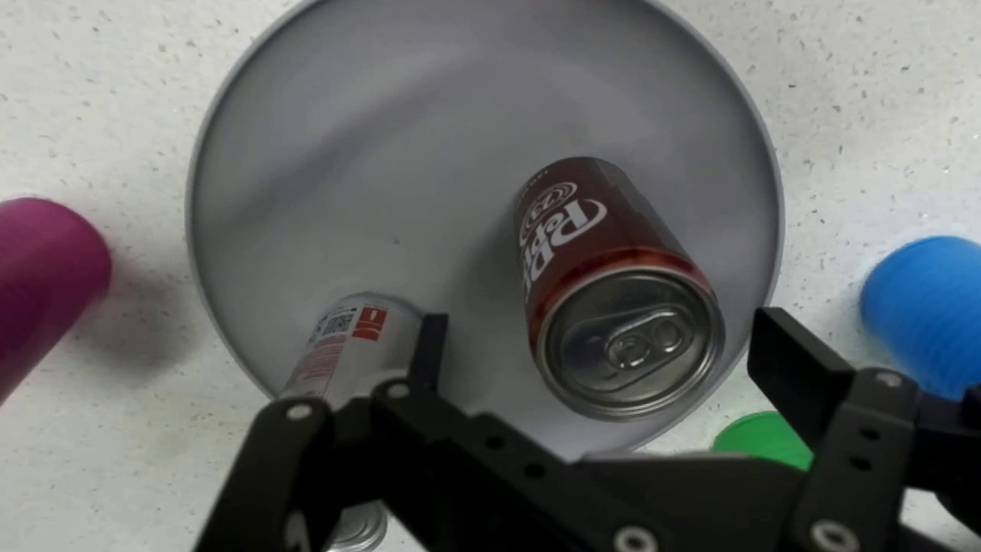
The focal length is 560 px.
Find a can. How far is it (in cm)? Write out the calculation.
Position in the image: (621, 303)
Endpoints: (530, 345), (674, 237)
Size in the image = sqrt((674 - 530)^2 + (345 - 237)^2) = 180 px
Physical size ≈ 5.2 cm
Distance = focal length * physical size / size in the image = 560 * 5.2 / 180 = 16.2 cm
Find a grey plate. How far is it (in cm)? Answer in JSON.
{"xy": [400, 104], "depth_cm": 23.1}
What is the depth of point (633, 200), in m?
0.190
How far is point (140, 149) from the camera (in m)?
0.246
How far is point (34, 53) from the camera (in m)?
0.227
